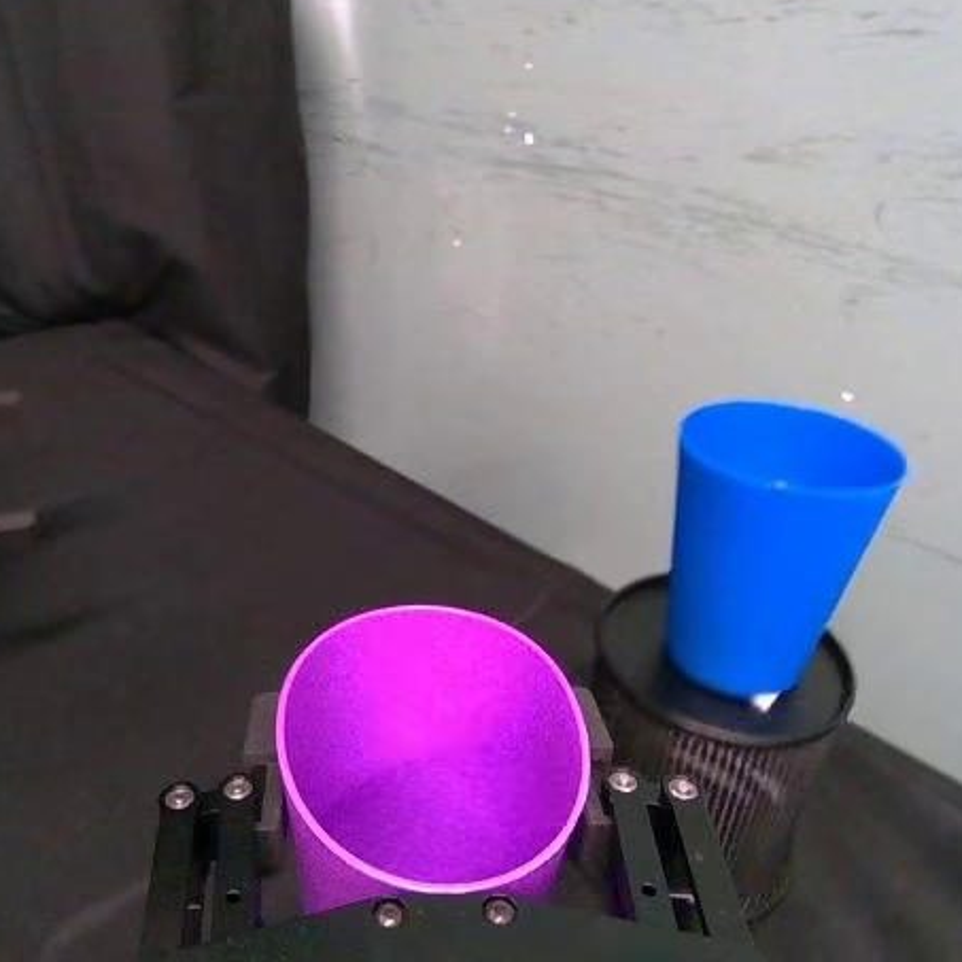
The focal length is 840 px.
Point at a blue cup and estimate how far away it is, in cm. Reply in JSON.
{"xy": [784, 493], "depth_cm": 22.2}
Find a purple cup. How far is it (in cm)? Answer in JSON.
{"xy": [432, 729], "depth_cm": 16.9}
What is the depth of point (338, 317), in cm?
104.8
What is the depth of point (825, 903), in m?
0.307
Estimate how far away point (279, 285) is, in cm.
83.8
